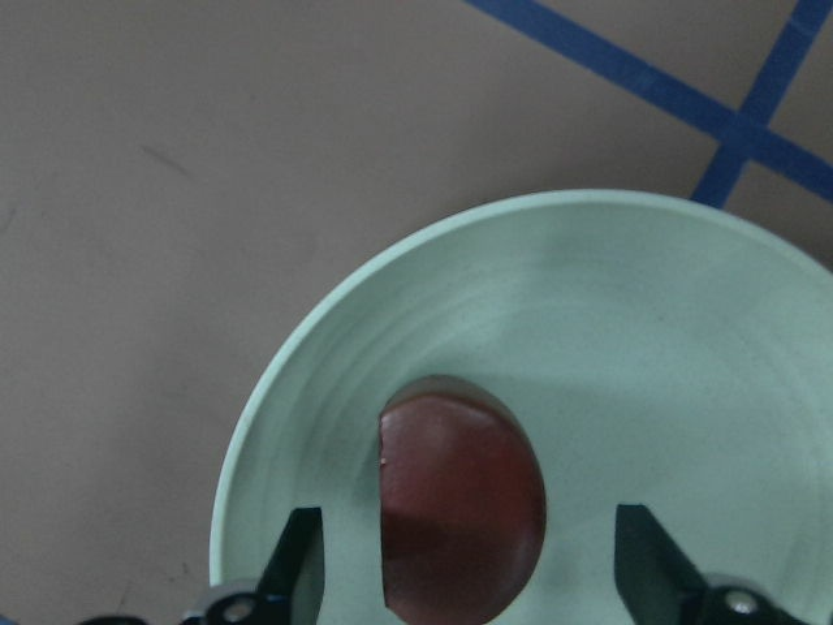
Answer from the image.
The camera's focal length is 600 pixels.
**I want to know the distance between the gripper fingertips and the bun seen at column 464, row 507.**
1.1cm

